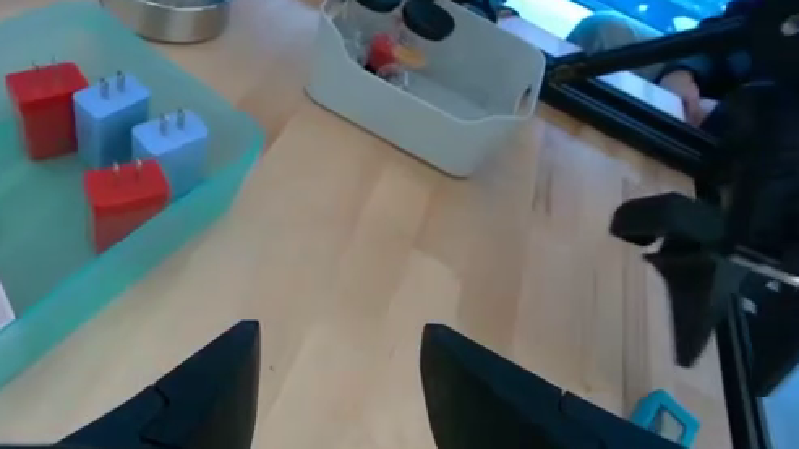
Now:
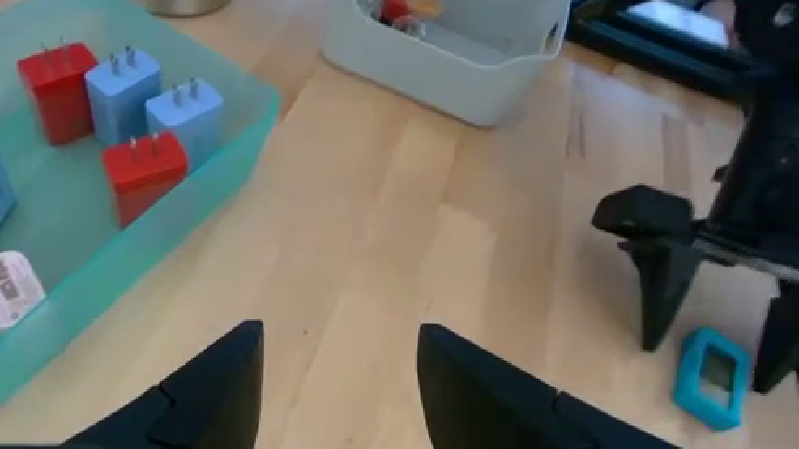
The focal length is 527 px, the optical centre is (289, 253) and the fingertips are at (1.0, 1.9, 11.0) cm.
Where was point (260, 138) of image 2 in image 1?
[242, 172]
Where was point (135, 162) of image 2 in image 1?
[116, 187]
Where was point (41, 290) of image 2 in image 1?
[10, 310]
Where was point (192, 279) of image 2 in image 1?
[161, 307]
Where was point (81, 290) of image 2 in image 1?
[52, 314]
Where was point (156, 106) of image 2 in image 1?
[142, 132]
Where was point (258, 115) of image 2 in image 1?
[241, 150]
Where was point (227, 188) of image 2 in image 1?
[205, 219]
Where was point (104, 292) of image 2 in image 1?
[74, 316]
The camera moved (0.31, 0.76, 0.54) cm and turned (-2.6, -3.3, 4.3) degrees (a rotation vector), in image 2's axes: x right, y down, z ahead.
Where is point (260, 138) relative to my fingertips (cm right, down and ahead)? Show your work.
Same point in image 1: (242, 172)
Lens distortion: small, but there's too little parallax to triangulate reliably
Depth by eye ≈ 34.8 cm
Right of the camera = (x - centre x) * depth / focal length = (260 - 289) * 34.8 / 527 = -1.9 cm
Down from the camera = (y - centre y) * depth / focal length = (138 - 253) * 34.8 / 527 = -7.6 cm
Offset = (right, down, depth) - fingertips = (-1.9, -7.6, 34.8) - (1.0, 1.9, 11.0) = (-2.9, -9.5, 23.8) cm
Is that point where the fingertips would close? no
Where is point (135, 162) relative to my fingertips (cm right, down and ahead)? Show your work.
Same point in image 1: (116, 187)
Lens distortion: small
With the camera's turn undone = (116, 187) rotated by (2.6, 3.3, -4.3) degrees = (143, 176)
Shift in y = 176 - 162 = 14 px
Pixels from centre = 176 - 253 = -77 px
Depth = (focal length * move down - pixels from centre * move ahead) / shift = (527 * 0.76 - (-77) * 0.54) / 14 = (400.52 - (-41.58)) / 14 = 442.1 / 14 = 31.6 cm
Right of the camera = (x - centre x) * depth / focal length = (135 - 289) * 31.6 / 527 = -9.2 cm
Down from the camera = (y - centre y) * depth / focal length = (162 - 253) * 31.6 / 527 = -5.5 cm
Offset = (right, down, depth) - fingertips = (-9.2, -5.5, 31.6) - (1.0, 1.9, 11.0) = (-10.2, -7.4, 20.6) cm
Is that point where the fingertips would close? no
